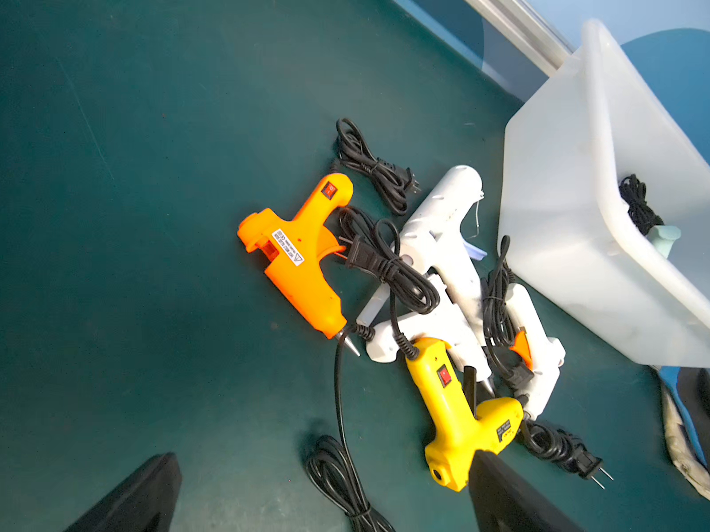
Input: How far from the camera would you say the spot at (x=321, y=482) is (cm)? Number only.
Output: 18.2
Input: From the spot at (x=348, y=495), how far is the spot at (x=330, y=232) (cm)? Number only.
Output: 17.5
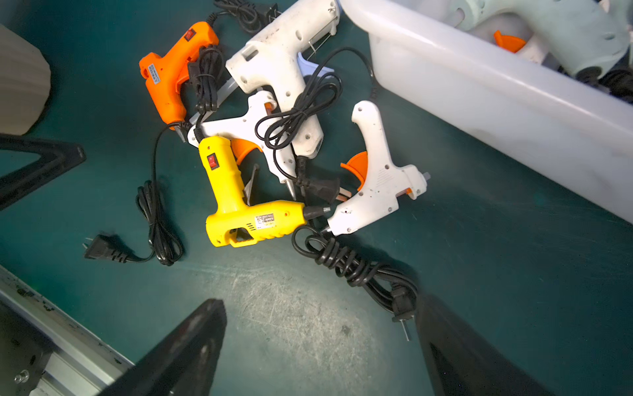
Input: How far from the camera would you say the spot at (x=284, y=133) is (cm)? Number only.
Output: 23.7
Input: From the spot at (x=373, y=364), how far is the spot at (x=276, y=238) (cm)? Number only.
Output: 15.4
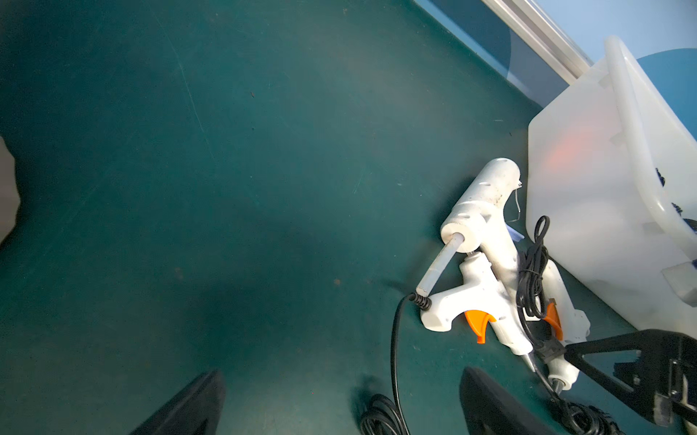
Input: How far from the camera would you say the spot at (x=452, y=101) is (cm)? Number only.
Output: 32.5
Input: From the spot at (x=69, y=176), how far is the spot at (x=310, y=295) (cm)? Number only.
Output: 15.4
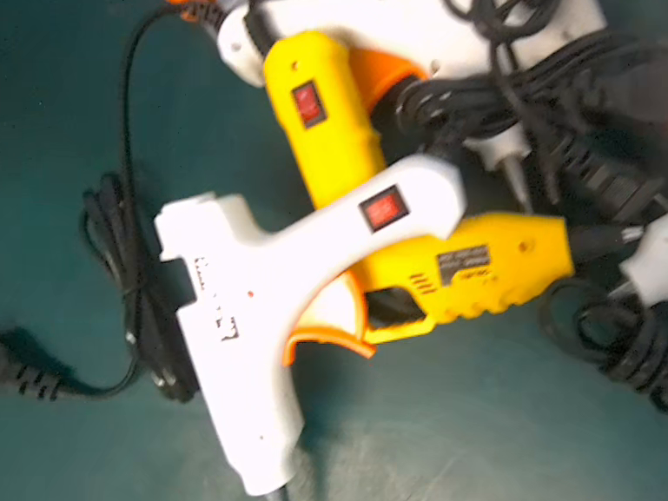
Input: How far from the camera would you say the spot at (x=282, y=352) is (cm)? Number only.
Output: 22.2
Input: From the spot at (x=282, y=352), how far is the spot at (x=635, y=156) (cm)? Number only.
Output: 15.3
